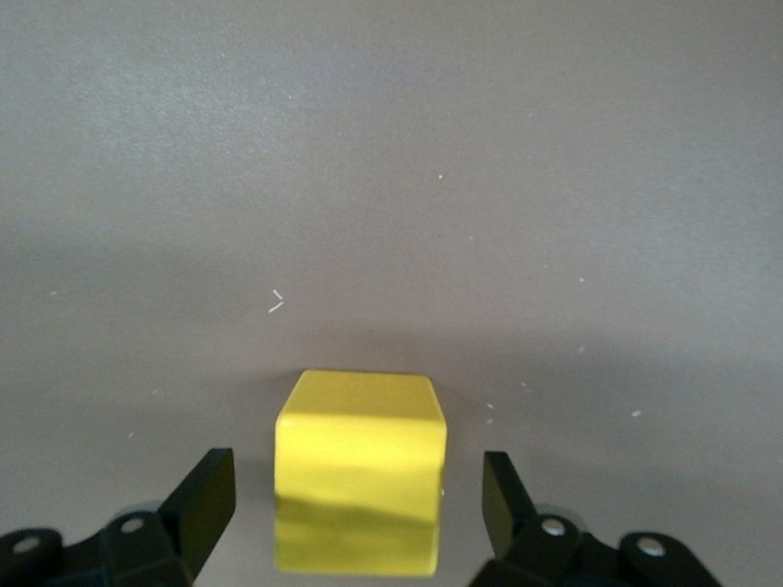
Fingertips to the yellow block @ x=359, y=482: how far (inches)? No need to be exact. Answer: Distance is 1 in.
